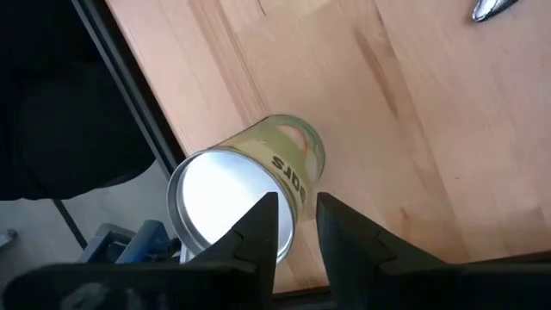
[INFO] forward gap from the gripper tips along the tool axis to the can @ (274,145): 4 cm
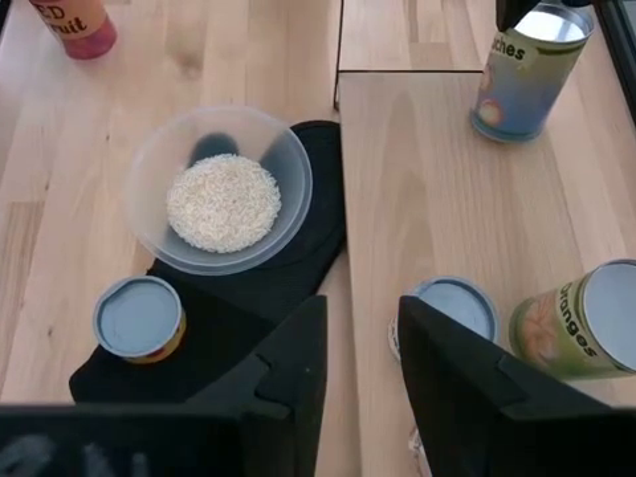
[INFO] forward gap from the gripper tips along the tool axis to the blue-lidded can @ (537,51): 25 cm
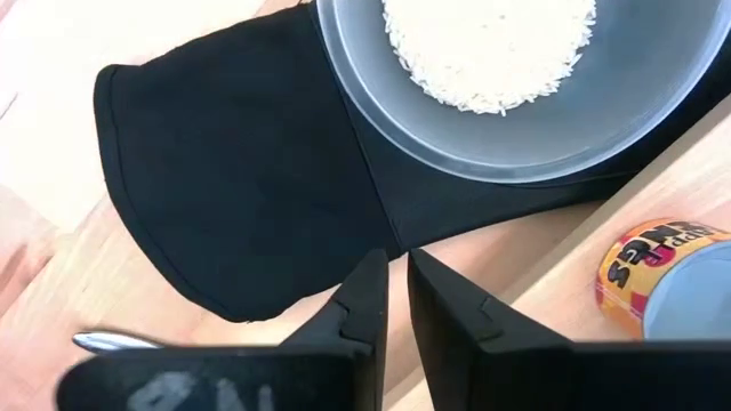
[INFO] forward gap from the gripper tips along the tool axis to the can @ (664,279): 3 cm
